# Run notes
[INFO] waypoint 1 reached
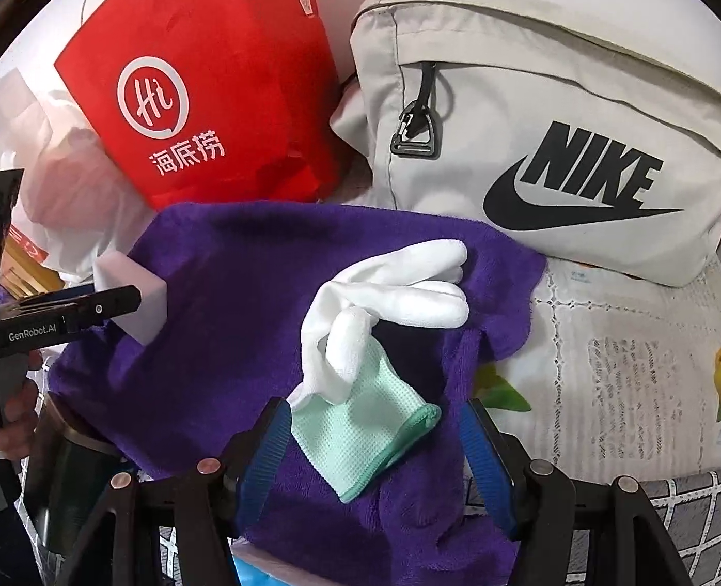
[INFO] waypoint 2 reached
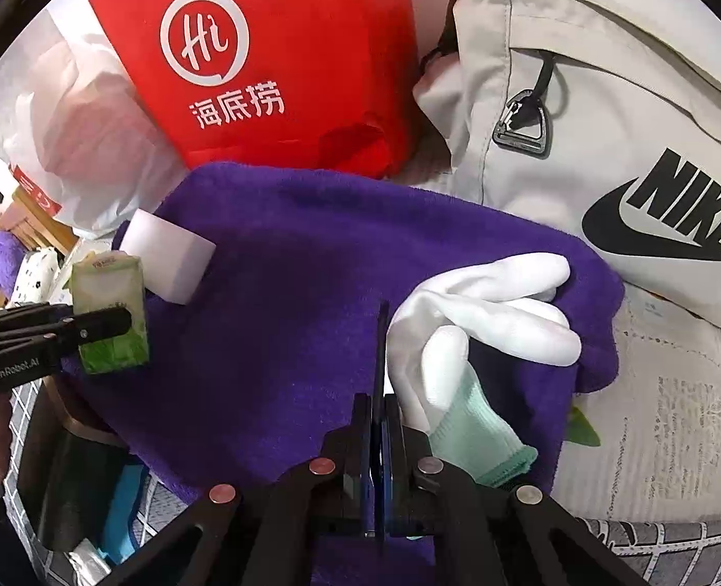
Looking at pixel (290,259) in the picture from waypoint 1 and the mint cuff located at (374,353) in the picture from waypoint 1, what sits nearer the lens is the mint cuff located at (374,353) in the picture from waypoint 1.
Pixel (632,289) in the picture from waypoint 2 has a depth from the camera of 0.158m.
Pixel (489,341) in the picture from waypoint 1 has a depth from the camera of 0.147m.
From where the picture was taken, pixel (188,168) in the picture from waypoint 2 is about 0.288m away.
